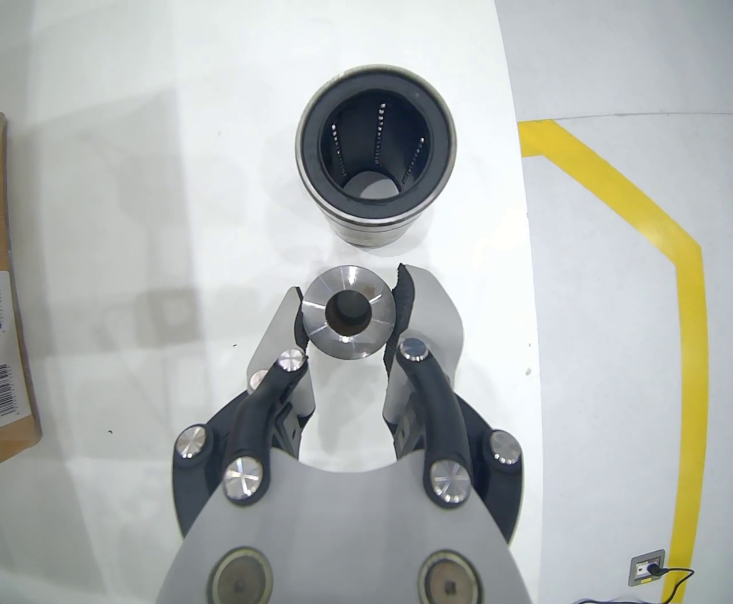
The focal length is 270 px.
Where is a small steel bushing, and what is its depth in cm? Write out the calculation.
Position in the image: (349, 312)
Opposite edges: (343, 265), (354, 358)
Apparent size = √((354 - 343)² + (358 - 265)²) = 94 px
Actual size ≈ 3.6 cm
Distance = focal length · actual size / apparent size = 270 · 3.6 / 94 = 10.3 cm
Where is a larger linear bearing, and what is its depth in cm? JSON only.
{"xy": [374, 222], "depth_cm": 8.6}
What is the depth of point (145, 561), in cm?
17.4
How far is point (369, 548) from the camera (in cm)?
4.8
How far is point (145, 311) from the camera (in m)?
0.17
